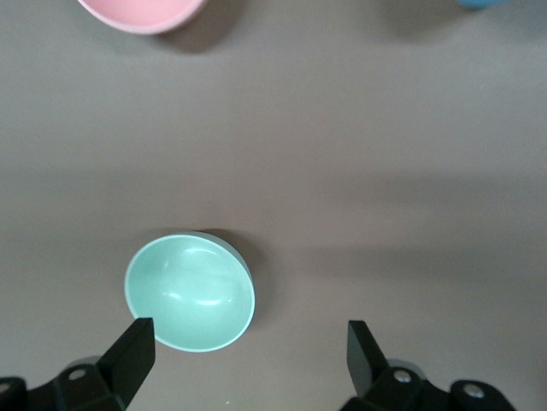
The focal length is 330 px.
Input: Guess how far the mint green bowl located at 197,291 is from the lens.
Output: 38.9 centimeters
